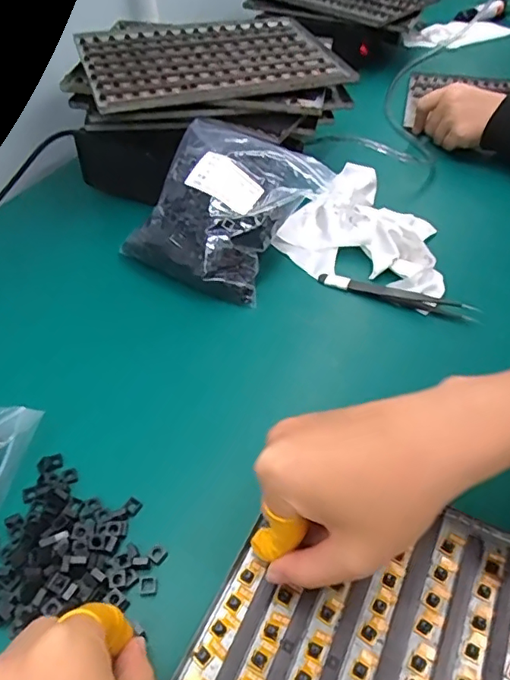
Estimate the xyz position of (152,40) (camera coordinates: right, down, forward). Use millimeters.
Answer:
(-109, -318, 569)

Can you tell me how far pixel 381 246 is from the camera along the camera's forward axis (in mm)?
467

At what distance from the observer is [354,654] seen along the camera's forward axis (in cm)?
26.3

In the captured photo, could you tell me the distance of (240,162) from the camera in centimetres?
46.0

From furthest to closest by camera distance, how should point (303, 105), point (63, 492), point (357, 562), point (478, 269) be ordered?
point (478, 269) > point (303, 105) > point (63, 492) > point (357, 562)

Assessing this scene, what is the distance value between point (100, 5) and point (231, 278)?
1.697 feet

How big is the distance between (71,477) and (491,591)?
9.73 inches

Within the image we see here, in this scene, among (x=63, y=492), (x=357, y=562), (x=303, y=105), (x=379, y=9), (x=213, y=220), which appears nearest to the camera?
(x=357, y=562)

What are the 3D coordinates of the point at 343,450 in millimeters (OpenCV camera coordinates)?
(39, 48, 234)

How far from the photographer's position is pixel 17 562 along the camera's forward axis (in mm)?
290

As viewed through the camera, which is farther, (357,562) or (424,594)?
(424,594)

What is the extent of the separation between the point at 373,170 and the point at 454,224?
0.105 meters

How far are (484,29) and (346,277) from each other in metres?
0.702

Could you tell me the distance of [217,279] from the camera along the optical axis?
430 millimetres

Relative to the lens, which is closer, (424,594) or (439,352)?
(424,594)

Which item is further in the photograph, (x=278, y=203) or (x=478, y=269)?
(x=478, y=269)

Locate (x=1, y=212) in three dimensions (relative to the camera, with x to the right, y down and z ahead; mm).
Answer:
(-264, -133, 558)

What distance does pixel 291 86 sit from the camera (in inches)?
19.71

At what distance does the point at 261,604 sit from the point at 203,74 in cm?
46.4

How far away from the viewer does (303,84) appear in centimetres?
50.5

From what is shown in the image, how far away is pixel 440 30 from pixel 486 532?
86.4cm

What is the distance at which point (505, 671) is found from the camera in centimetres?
25.8

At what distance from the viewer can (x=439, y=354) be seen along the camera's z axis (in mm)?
435
